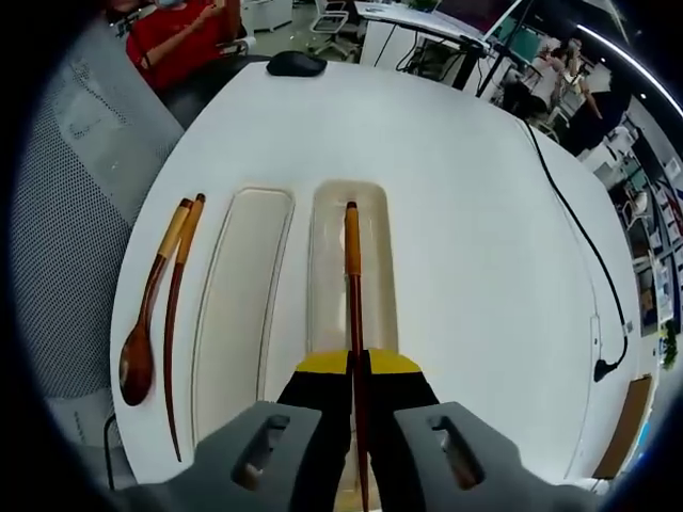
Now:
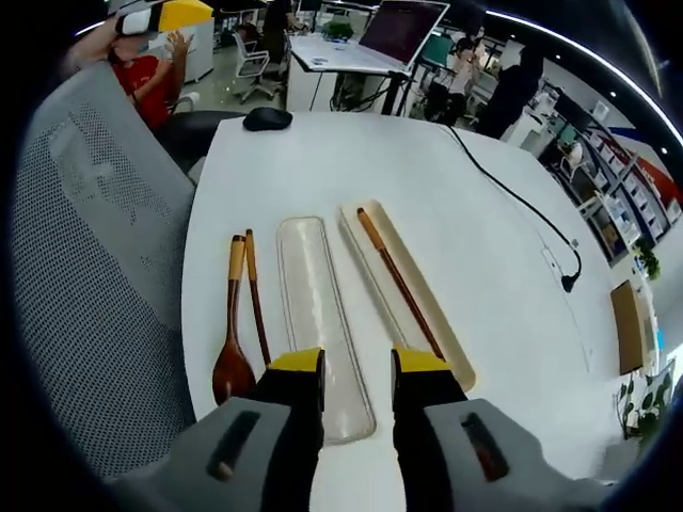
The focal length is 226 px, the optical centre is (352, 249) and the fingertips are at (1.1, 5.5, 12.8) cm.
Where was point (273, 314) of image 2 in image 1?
[187, 305]
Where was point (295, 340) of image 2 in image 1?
[201, 337]
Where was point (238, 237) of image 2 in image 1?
[187, 202]
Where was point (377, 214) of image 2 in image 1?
[372, 212]
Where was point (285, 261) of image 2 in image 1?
[225, 242]
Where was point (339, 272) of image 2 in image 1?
[283, 272]
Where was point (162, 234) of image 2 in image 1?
[129, 190]
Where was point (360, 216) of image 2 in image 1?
[348, 211]
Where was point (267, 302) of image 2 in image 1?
[185, 291]
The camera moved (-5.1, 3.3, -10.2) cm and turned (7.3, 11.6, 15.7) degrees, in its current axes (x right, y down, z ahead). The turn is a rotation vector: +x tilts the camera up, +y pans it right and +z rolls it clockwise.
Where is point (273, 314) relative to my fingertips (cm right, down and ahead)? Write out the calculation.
In image 1: (187, 305)
Lens distortion: too large to triangulate
Depth by eye ≈ 19.7 cm
Right of the camera ≈ -7.4 cm
Down from the camera ≈ 6.1 cm
Offset = (right, down, depth) - fingertips = (-7.4, 6.1, 19.7) - (1.1, 5.5, 12.8) = (-8.5, 0.6, 6.9) cm
Would the fingertips close on that exact spot? no
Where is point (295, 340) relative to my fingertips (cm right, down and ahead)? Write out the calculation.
In image 1: (201, 337)
Lens distortion: too large to triangulate
Depth by eye ≈ 18.8 cm
Right of the camera ≈ -5.2 cm
Down from the camera ≈ 8.2 cm
Offset = (right, down, depth) - fingertips = (-5.2, 8.2, 18.8) - (1.1, 5.5, 12.8) = (-6.3, 2.7, 6.0) cm
Would the fingertips close on that exact spot? no
